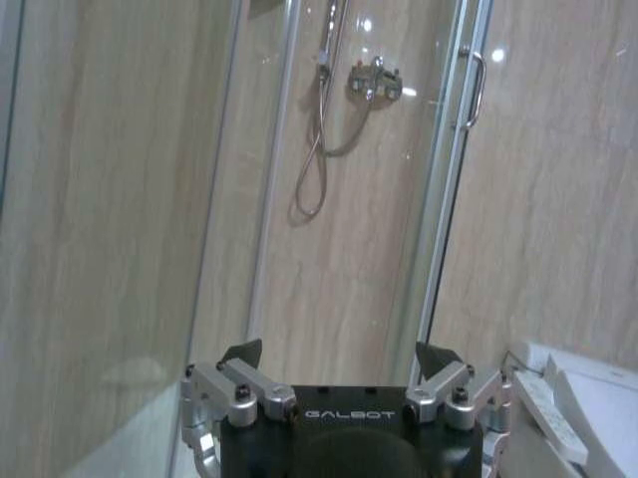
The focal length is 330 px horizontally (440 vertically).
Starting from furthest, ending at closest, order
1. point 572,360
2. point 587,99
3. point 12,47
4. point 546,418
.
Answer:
point 587,99 > point 572,360 > point 546,418 > point 12,47

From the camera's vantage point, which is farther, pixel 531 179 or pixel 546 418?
pixel 531 179

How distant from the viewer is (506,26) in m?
1.255

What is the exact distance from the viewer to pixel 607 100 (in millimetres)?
1240

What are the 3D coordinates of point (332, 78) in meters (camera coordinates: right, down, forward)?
(0.030, -0.494, 1.306)

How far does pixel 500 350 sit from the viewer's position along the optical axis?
4.231 feet

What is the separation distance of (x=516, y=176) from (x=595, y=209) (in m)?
0.311

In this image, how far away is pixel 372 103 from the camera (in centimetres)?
130.1

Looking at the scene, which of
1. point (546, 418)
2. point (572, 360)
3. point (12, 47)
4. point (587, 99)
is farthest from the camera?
point (587, 99)

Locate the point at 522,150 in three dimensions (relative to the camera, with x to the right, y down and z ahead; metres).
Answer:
(0.772, -0.266, 1.265)

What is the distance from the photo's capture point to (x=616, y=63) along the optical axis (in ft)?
4.047

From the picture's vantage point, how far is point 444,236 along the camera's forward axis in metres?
0.895

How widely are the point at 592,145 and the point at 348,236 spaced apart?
97.1 cm

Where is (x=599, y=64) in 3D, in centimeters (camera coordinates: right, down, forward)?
(104.3, -50.6, 123.8)

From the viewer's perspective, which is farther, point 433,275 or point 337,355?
point 337,355

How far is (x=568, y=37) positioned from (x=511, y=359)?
948 millimetres

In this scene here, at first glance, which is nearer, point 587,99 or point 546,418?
point 546,418

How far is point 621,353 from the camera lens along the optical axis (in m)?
1.261

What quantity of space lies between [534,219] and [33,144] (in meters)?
1.503

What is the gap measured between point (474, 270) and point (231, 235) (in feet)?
3.459

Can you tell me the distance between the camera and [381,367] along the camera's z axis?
1.321 metres

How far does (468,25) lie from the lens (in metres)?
0.935

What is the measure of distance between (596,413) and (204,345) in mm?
1018
